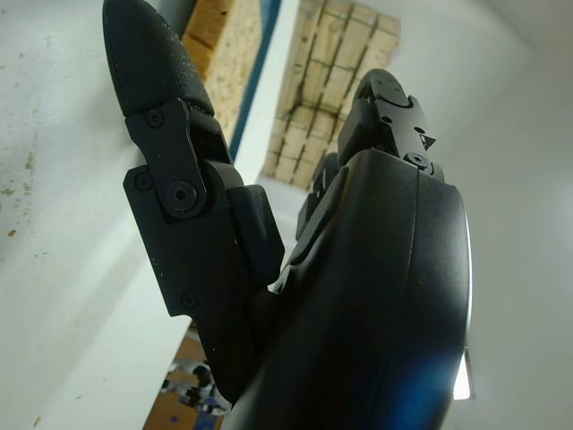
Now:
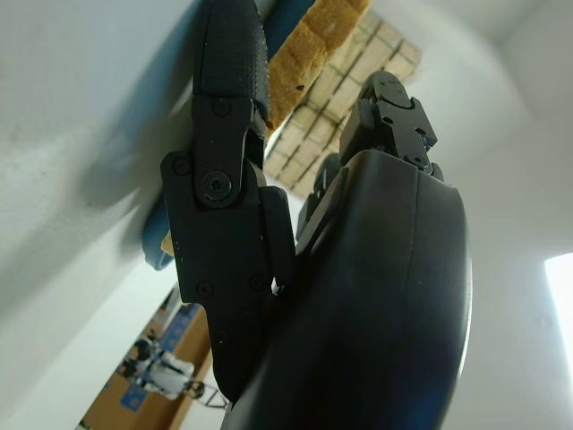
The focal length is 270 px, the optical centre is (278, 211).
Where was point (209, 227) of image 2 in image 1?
moved
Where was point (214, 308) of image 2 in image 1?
on the gripper
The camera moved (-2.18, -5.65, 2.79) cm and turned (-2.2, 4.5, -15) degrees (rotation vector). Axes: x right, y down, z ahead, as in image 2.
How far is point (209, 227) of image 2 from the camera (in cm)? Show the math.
Match in image 1: it moved, so can't triangulate
Depth: about 7.7 cm
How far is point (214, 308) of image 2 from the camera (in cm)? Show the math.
Match in image 1: it moves with the camera, so can't triangulate
Depth: about 7.8 cm
